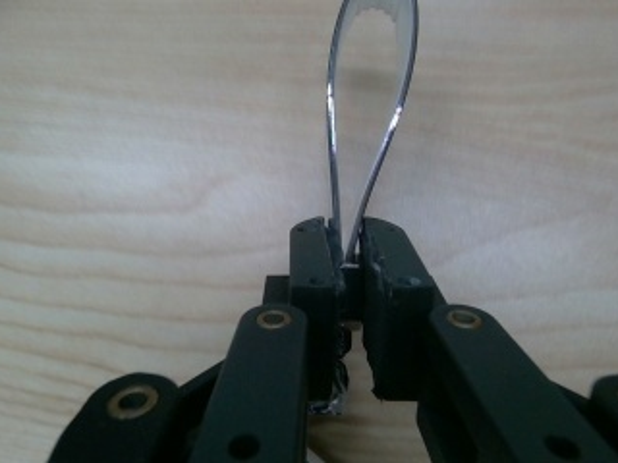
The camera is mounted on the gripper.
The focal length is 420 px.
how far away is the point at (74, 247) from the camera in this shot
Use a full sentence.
The point at (74, 247) is at a depth of 13.6 centimetres.

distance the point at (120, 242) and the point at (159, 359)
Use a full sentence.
Taking depth into account, the point at (120, 242) and the point at (159, 359) are 4.0 centimetres apart.

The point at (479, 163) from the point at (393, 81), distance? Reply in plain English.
Straight-line distance, the point at (479, 163) to the point at (393, 81): 3.9 centimetres.

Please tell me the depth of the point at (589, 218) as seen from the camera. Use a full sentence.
In camera coordinates, the point at (589, 218) has a depth of 12.5 centimetres.

